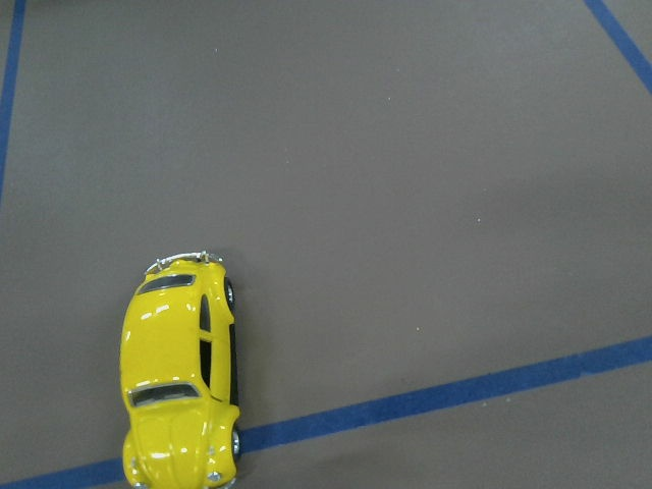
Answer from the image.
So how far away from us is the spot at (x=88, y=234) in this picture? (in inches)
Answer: 10.8 inches.
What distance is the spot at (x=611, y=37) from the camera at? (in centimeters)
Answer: The camera is 28.2 centimeters from the spot at (x=611, y=37).
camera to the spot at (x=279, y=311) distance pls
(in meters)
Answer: Looks like 0.238 meters.
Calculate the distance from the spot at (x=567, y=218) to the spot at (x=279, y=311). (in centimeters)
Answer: I get 15.3 centimeters.
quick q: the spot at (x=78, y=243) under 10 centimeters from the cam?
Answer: No.
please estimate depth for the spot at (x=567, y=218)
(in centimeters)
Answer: Approximately 23.7 centimeters.
